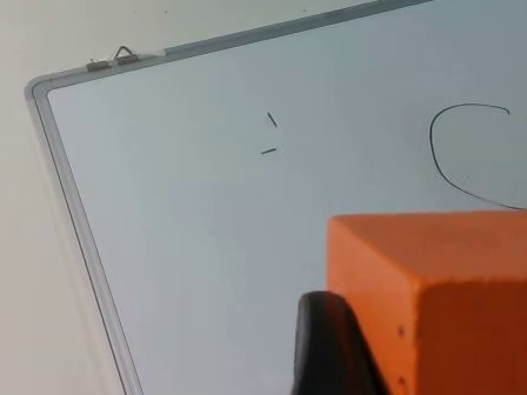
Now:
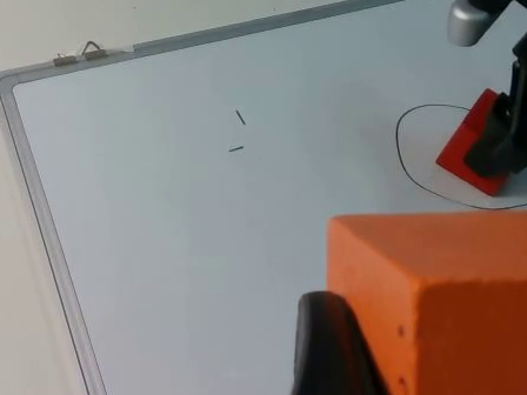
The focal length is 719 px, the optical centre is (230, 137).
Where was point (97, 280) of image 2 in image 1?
[132, 283]
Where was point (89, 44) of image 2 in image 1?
[122, 48]
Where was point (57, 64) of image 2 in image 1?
[90, 69]
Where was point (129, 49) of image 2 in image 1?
[161, 54]
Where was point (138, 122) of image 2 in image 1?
[170, 126]
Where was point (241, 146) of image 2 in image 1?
[273, 148]
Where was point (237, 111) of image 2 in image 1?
[268, 113]
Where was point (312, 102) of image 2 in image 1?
[344, 104]
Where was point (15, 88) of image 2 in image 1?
[50, 94]
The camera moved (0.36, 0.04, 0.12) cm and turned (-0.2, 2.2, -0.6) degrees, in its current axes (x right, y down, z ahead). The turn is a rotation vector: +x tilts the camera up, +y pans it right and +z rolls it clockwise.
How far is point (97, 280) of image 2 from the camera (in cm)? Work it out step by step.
Match in image 1: (132, 283)
Lens distortion: small
With the camera's turn undone = (132, 283) rotated by (0.2, -2.2, 0.6) degrees = (102, 280)
Shift in x = 102 − 97 = 5 px, too small to triangulate
Estimated depth ≈ 48.6 cm
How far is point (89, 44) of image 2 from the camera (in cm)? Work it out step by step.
Match in image 1: (122, 48)
Lens distortion: small
With the camera's turn undone = (122, 48) rotated by (0.2, -2.2, 0.6) degrees = (94, 44)
Shift in x = 94 − 89 = 5 px, too small to triangulate
Estimated depth ≈ 64.0 cm
